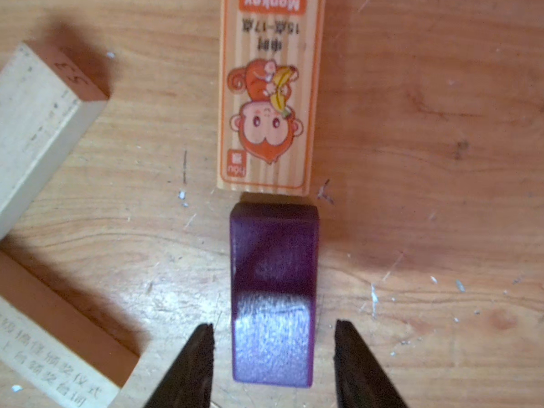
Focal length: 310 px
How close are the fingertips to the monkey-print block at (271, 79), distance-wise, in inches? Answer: Around 2.9 inches, I'd say.
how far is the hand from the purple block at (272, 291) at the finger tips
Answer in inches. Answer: Roughly 0.6 inches.
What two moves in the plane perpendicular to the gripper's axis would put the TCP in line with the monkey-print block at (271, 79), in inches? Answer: It's 0.1 inches to the left and 2.7 inches up.
